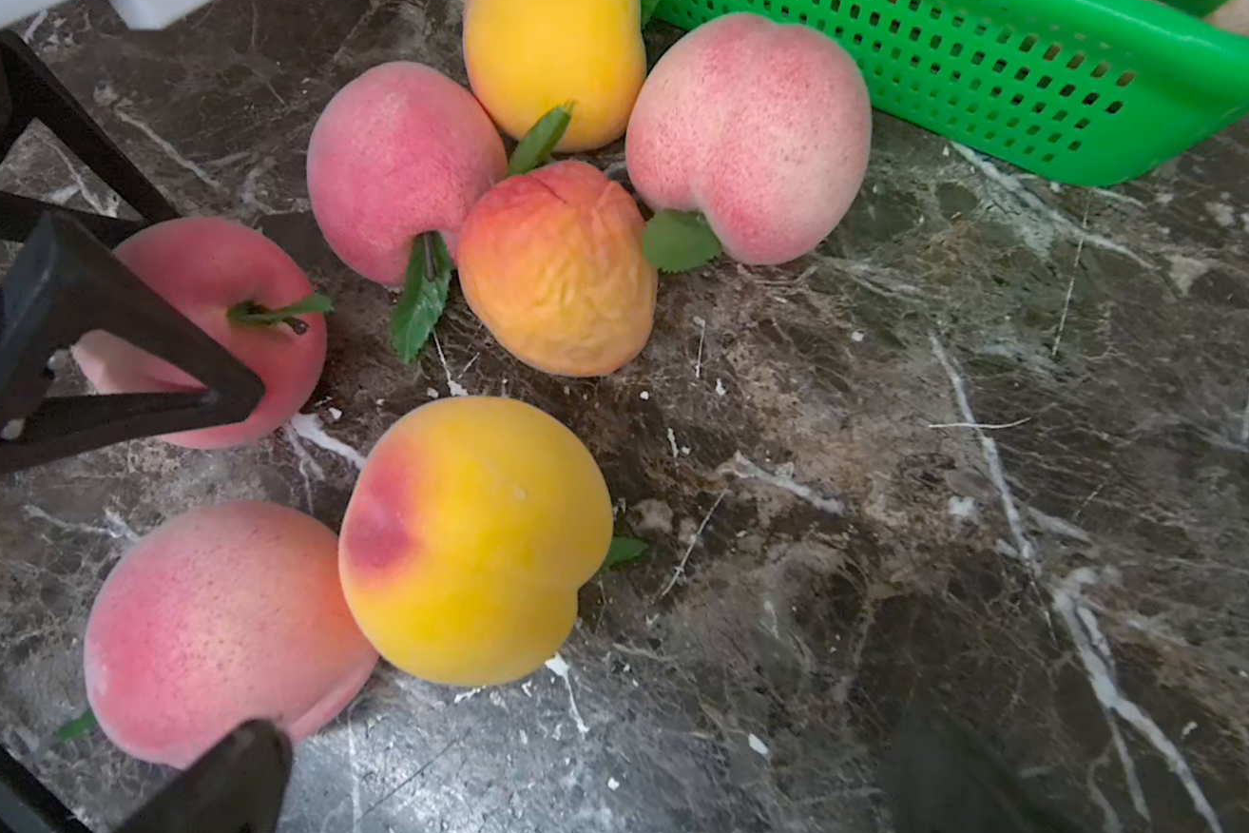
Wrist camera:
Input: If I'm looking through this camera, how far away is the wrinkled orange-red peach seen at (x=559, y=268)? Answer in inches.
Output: 8.0 inches.
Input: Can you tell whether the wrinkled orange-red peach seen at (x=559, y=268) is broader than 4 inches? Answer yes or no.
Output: No.
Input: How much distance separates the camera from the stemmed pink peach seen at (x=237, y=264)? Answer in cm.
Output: 21.6 centimeters.
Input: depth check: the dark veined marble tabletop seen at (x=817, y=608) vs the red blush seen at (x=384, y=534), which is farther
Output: The dark veined marble tabletop.
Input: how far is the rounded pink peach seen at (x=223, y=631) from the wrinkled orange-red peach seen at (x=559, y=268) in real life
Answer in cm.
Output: 13.6 centimeters.
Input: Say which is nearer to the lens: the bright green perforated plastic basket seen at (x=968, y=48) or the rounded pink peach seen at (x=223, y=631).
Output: The rounded pink peach.
